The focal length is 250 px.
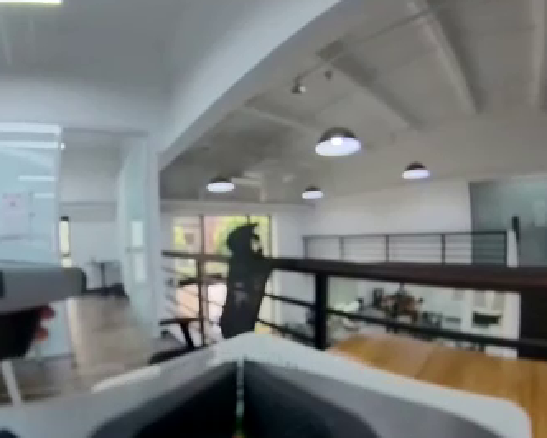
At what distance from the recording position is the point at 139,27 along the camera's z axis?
7.819 ft

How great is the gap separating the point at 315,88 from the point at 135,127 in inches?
121.82

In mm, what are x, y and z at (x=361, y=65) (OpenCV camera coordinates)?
(1477, -2512, 3705)

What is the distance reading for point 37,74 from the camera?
1773 mm

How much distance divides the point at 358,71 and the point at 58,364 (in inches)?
224.87

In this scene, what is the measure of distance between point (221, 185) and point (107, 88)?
10.528ft

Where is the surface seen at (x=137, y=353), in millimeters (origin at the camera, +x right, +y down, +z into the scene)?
(-1388, 1391, 2096)

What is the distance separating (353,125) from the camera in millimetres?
5576

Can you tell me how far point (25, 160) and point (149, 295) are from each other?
6.426 ft

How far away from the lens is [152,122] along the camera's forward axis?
2.634 meters

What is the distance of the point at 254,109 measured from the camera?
449.2 cm

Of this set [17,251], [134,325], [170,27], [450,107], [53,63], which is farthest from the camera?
[450,107]

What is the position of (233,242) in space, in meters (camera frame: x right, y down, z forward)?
(-0.225, 0.133, 1.368)

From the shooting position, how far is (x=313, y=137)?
6.055 metres

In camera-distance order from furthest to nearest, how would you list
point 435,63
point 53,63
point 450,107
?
point 450,107 > point 435,63 > point 53,63

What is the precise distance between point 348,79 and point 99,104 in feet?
12.064

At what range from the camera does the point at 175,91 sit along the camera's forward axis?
251.4 cm

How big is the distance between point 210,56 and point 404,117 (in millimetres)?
4869

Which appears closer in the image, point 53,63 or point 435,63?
point 53,63

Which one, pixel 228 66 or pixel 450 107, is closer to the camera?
pixel 228 66

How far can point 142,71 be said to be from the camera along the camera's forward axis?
102.02 inches

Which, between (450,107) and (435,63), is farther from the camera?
(450,107)

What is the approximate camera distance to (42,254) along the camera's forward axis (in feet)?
5.717
